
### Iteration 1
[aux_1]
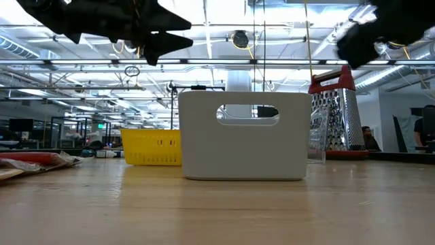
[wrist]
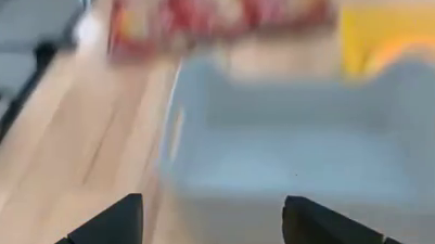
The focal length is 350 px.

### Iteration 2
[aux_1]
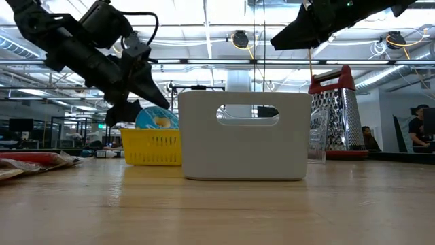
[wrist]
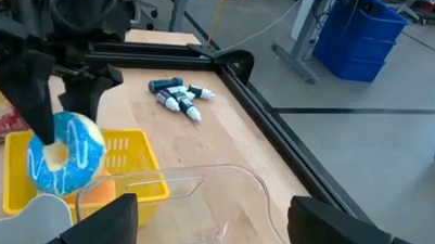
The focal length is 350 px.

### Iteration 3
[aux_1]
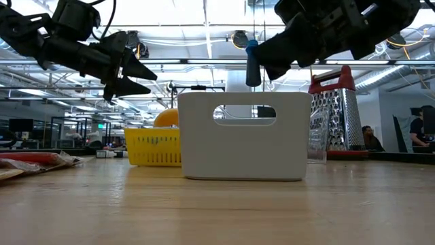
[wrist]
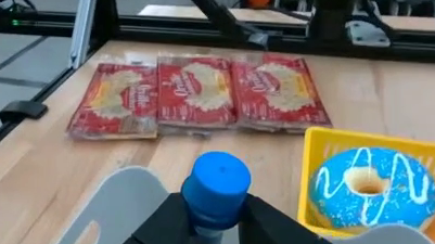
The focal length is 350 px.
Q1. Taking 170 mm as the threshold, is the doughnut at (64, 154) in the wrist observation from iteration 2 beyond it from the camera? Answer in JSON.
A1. {"value": true}

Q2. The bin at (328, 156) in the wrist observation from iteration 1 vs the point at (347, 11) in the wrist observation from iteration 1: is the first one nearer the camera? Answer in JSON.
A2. {"value": true}

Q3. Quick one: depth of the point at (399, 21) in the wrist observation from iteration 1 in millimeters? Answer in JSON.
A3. {"value_mm": 366}

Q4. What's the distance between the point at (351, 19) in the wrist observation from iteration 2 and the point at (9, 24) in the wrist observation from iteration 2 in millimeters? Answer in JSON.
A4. {"value_mm": 3104}

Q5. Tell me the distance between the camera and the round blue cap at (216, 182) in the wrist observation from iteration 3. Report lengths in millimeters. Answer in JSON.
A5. {"value_mm": 90}

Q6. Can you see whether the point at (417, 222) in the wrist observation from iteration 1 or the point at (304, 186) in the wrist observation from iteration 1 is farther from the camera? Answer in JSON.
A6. {"value": "point at (304, 186) in the wrist observation from iteration 1"}

